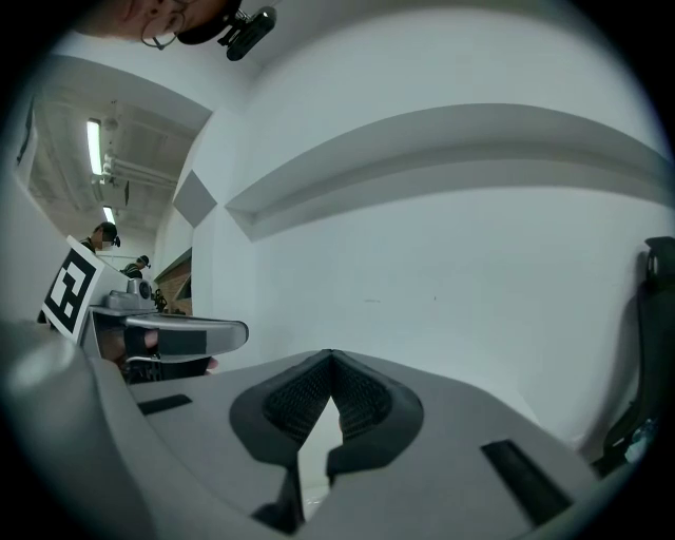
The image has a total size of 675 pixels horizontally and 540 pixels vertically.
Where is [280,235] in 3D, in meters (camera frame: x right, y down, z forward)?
(-0.243, -0.142, 0.642)

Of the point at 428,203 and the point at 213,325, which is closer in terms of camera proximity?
the point at 213,325

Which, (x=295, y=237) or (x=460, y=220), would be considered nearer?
(x=460, y=220)

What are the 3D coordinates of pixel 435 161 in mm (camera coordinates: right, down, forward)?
(290, -322, 379)

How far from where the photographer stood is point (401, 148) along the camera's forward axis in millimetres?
390

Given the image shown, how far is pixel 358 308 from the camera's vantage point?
0.470m

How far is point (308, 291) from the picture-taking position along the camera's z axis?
556 mm

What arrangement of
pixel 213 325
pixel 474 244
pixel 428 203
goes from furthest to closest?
pixel 428 203 > pixel 474 244 > pixel 213 325

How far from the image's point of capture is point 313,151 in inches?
15.72

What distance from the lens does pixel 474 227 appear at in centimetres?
33.3

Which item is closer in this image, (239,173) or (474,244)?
(474,244)

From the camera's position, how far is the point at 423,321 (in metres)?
0.383

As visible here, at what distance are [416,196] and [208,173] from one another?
859 mm

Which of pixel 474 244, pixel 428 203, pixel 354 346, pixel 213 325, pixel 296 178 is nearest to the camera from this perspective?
pixel 213 325

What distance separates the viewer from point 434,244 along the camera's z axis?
0.382 m

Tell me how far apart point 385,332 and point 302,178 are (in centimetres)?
58.3

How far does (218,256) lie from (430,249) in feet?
2.598

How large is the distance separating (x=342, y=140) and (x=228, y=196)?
0.551 meters

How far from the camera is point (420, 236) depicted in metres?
0.399

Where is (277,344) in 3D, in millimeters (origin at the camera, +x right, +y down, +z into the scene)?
(-256, 321, 623)

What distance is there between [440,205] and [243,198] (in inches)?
28.81

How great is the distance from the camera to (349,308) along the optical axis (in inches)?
18.99

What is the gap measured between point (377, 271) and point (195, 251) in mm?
950
